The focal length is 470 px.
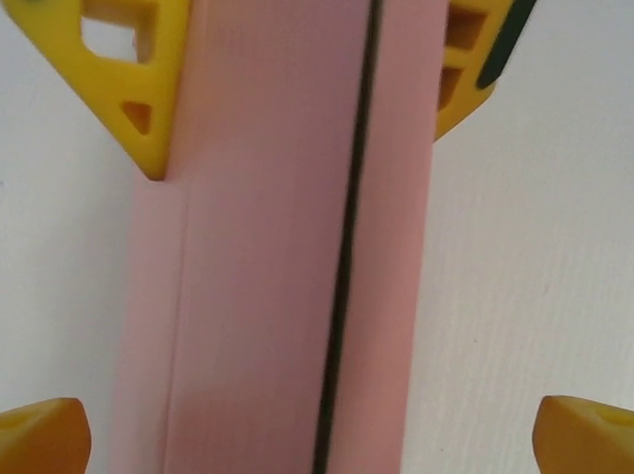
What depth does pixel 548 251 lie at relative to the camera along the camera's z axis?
211 mm

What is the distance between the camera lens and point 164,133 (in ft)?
0.264

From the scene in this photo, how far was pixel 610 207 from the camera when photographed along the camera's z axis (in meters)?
0.209

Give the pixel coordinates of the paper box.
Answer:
(265, 271)

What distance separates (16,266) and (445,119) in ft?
1.006

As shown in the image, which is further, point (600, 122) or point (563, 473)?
point (600, 122)

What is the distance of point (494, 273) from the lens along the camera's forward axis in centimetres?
21.6

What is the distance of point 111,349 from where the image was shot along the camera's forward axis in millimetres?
263

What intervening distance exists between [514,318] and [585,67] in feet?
0.416

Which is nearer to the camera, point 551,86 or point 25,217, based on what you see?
point 551,86

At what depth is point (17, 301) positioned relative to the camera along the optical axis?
292 mm

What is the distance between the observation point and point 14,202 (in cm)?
31.3

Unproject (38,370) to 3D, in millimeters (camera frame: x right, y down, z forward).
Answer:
(-168, 80, 274)

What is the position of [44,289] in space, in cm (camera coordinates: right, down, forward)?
(-17.1, 3.3, 28.8)

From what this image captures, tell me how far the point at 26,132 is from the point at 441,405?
0.325 metres

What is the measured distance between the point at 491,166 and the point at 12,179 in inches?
12.24

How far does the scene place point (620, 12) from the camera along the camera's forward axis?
228mm

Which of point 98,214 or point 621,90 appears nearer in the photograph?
point 621,90
